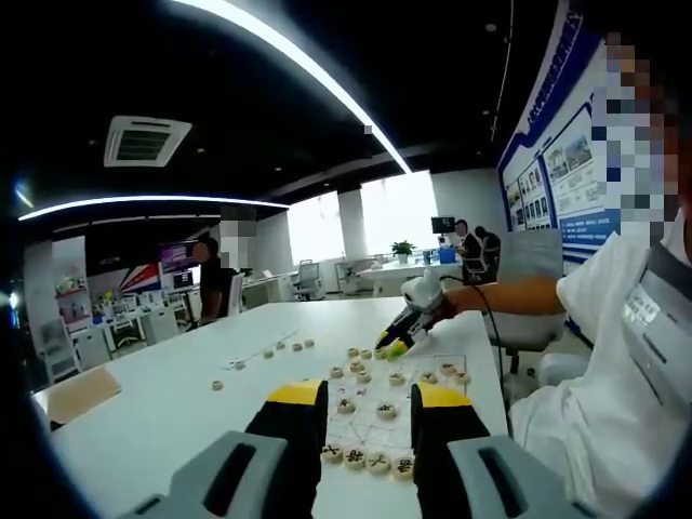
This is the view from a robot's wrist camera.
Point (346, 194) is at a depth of 516 centimetres.
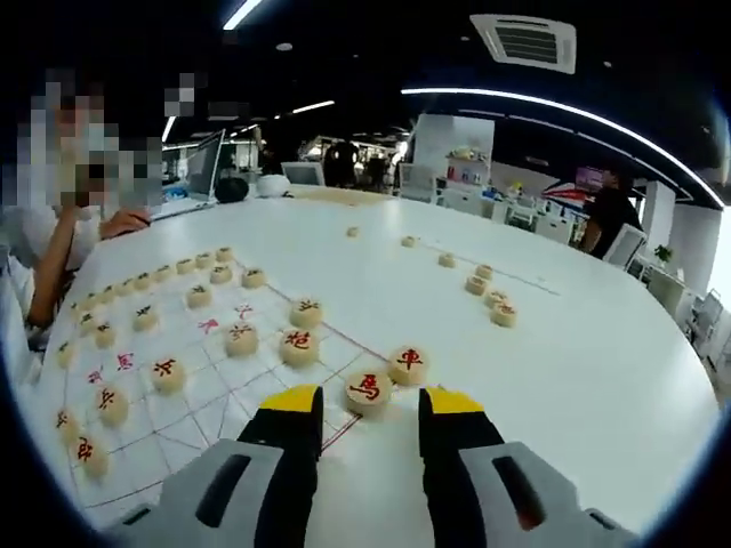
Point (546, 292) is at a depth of 29 centimetres.
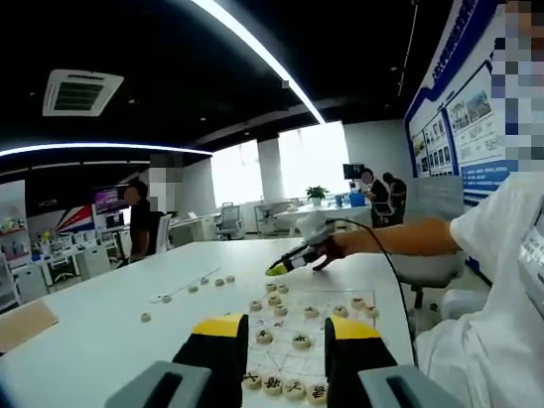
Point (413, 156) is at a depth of 363 centimetres.
